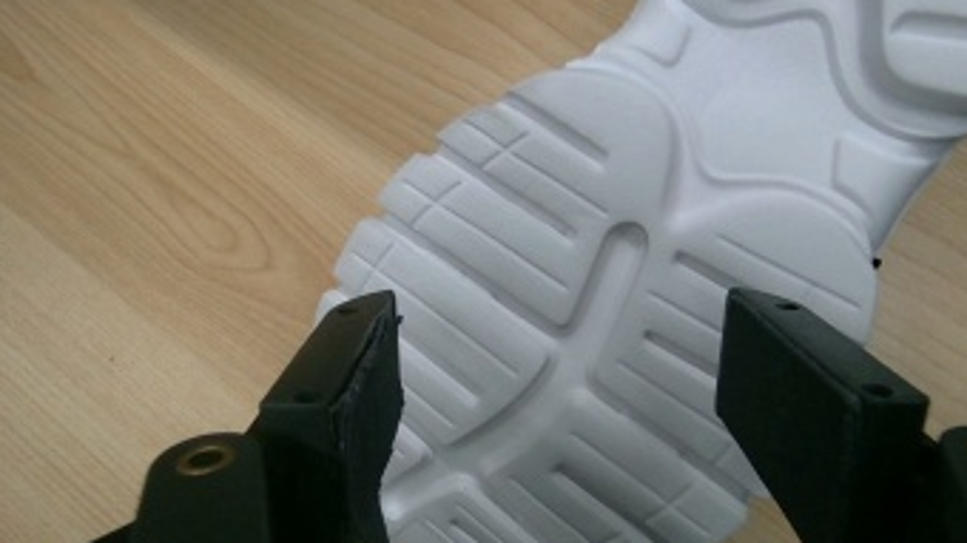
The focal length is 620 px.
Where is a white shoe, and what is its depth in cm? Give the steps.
Pixel: (706, 163)
Edge pixels: (534, 80), (865, 335)
Size in the image = √((865 - 534)² + (335 - 80)²) = 418 px
True size ≈ 7.8 cm
Distance = focal length × true size / size in the image = 620 × 7.8 / 418 = 11.6 cm
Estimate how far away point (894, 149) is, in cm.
11.2
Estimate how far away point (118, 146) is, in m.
0.212
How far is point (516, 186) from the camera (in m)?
0.122
